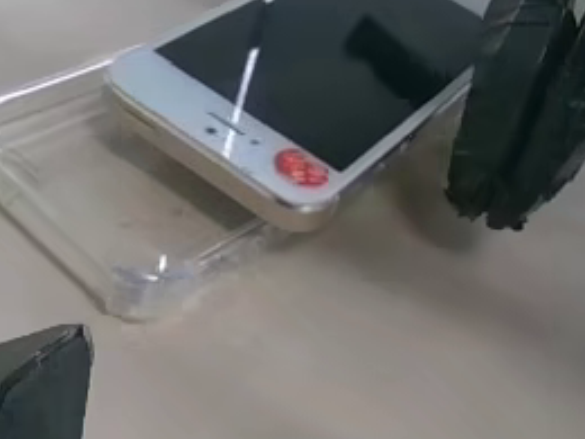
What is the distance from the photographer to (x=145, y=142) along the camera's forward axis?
191 millimetres

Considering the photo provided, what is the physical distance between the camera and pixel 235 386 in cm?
14.7

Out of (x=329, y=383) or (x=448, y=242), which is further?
(x=448, y=242)

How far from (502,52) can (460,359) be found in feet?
0.196

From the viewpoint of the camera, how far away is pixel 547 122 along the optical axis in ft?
0.561

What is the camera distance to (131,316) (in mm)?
153

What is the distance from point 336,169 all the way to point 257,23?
0.051 m

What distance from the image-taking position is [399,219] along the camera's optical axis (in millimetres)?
194

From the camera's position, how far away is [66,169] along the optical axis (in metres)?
0.178

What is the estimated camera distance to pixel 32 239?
16.3 centimetres

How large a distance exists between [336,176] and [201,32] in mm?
51

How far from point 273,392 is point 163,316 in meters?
0.024

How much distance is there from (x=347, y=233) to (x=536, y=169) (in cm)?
3.9

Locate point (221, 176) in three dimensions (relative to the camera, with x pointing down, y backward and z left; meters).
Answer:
(-0.008, -0.174, 0.014)

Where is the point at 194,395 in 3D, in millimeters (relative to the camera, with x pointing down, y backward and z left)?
(29, -144, 16)

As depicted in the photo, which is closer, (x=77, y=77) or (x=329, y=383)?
(x=329, y=383)

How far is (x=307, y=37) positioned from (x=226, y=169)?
5.5 centimetres

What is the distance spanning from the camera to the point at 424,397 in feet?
0.514

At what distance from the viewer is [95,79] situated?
200mm

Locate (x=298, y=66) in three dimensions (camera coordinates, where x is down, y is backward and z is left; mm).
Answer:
(-34, -203, -1)
